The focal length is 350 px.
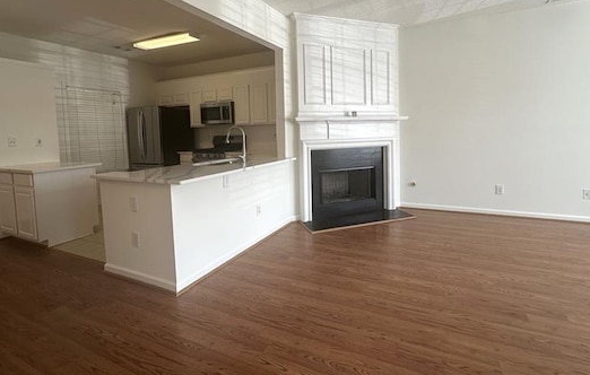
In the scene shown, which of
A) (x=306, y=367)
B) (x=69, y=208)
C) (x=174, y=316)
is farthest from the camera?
(x=69, y=208)

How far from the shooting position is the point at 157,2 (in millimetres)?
3764

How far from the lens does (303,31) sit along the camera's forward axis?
4.57m

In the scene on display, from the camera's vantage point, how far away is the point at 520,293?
256 centimetres

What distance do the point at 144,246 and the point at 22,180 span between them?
2.25 m

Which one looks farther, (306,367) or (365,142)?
(365,142)

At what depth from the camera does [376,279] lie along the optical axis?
2882mm

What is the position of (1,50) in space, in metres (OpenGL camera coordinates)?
(-3.91, 1.83, -4.86)

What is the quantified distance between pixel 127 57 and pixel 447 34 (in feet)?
17.3

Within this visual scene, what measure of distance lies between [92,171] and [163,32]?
6.80ft

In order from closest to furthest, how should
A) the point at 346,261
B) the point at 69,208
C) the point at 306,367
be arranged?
the point at 306,367 < the point at 346,261 < the point at 69,208

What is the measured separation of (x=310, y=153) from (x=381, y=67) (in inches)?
66.3

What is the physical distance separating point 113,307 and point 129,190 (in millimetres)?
933

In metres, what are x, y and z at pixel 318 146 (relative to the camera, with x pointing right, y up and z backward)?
(0.32, 0.56, -4.78)

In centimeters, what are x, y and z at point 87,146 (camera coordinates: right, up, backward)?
(-347, 69, -606)

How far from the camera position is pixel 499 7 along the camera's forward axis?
4.40m

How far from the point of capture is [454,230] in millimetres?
4203

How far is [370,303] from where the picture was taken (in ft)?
8.17

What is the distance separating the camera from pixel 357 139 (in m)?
4.99

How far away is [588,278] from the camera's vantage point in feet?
9.04

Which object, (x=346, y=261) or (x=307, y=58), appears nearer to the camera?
(x=346, y=261)

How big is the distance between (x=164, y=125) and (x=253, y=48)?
2.10 meters

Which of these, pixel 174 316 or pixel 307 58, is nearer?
pixel 174 316
